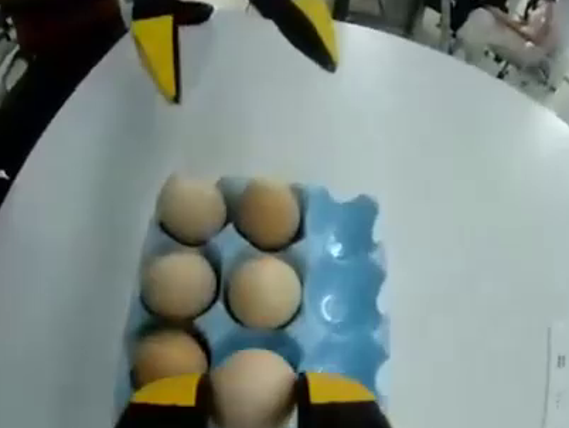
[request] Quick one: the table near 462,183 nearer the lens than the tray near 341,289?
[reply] No
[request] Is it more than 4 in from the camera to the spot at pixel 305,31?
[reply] Yes
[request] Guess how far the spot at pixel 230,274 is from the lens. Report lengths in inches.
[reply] ~6.2 in
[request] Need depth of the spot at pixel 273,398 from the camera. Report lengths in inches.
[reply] ~3.7 in
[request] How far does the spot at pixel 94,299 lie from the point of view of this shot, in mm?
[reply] ~169 mm
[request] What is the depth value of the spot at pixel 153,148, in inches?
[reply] ~9.5 in
